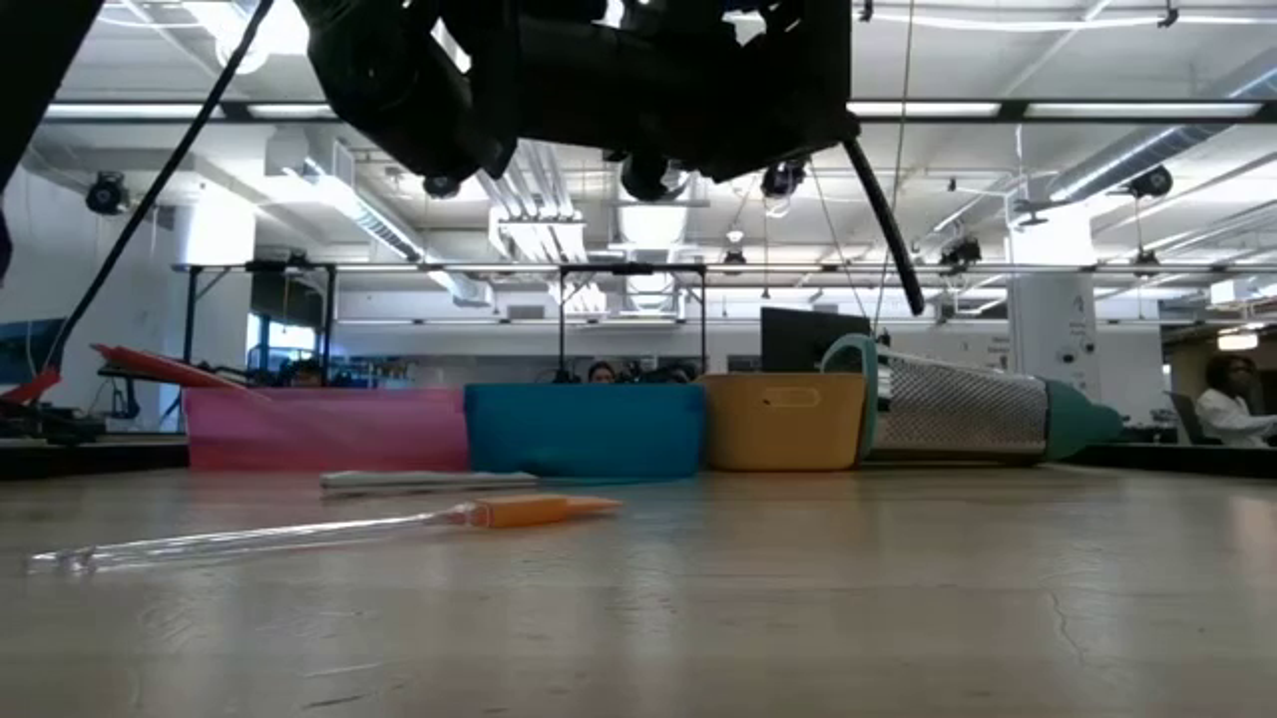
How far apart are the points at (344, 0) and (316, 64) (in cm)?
3.2
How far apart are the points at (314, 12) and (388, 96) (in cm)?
6.2
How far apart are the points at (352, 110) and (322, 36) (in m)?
0.040
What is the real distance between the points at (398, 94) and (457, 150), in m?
0.049
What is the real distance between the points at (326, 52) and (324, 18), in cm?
1.7
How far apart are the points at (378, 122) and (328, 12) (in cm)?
5.6
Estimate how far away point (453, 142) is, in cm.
33.1
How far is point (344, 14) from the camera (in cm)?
29.7
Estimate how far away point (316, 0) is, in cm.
31.6
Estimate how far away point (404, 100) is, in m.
0.291
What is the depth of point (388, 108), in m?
0.292
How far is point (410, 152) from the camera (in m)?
0.329
